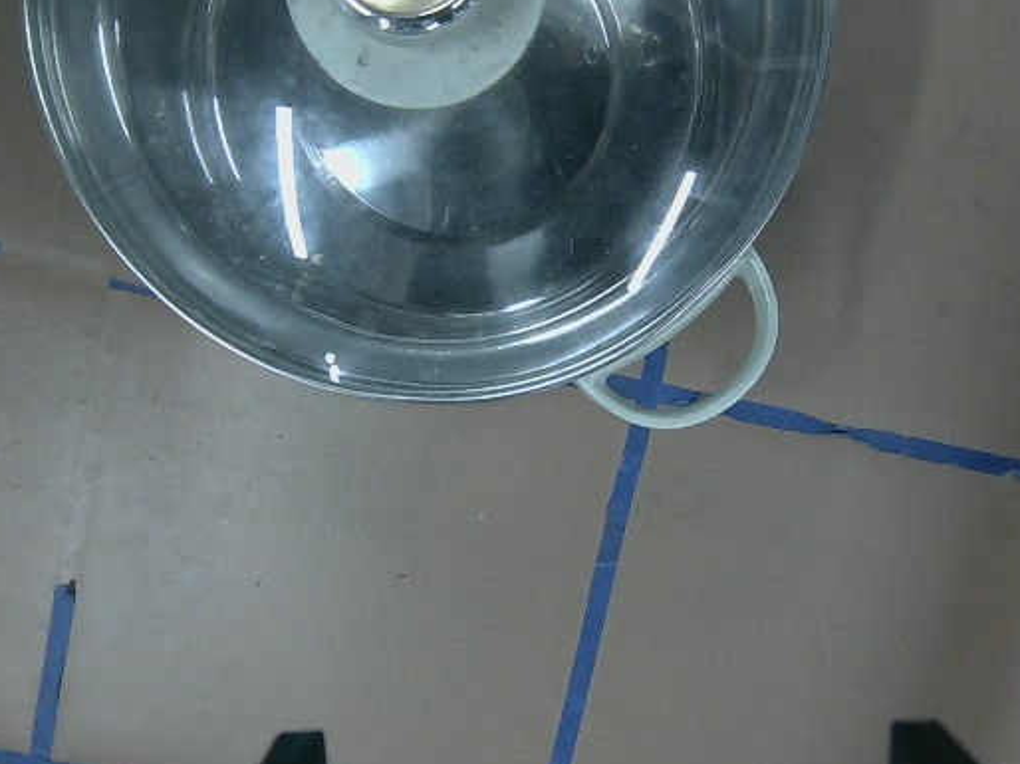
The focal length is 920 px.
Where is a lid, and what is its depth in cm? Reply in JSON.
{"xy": [417, 165], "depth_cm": 37.9}
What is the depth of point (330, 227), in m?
0.374
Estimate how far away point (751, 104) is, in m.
0.286
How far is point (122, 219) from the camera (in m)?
0.280
